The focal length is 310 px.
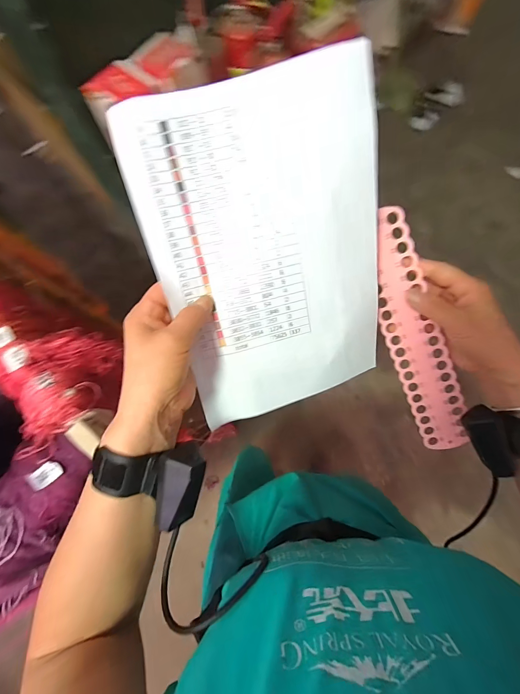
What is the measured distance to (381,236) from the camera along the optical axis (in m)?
0.326

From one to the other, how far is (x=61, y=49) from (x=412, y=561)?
1.234 m

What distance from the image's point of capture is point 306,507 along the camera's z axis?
1.323 ft

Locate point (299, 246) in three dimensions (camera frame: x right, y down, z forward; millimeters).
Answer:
(37, -92, 284)

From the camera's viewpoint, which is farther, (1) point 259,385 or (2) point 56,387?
(2) point 56,387

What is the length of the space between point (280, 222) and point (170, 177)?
3.95 inches

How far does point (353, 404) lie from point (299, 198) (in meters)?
1.265

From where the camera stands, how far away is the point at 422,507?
4.284 feet

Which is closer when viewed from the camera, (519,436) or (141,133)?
(141,133)

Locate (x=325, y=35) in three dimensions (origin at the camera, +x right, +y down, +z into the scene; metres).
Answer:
(0.246, -1.161, 1.160)

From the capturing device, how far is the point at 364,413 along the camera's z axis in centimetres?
139.7

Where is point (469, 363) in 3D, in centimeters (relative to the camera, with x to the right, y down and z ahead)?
(22.4, 1.7, 32.6)

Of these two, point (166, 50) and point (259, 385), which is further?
point (166, 50)

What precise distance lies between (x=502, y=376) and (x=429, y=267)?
132 mm

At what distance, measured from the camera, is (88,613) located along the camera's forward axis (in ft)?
0.800

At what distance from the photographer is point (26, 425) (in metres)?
0.371

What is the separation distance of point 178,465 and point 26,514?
0.216m

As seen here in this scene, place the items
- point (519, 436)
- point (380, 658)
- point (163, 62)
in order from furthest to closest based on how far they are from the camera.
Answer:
point (163, 62)
point (519, 436)
point (380, 658)

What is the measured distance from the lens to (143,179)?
0.845 ft

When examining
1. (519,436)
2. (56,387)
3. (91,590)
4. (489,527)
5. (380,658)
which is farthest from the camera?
(489,527)

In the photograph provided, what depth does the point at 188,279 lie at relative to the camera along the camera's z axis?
28.8 cm

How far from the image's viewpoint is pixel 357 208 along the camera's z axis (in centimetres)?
27.7

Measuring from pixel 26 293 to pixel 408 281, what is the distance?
0.608 m
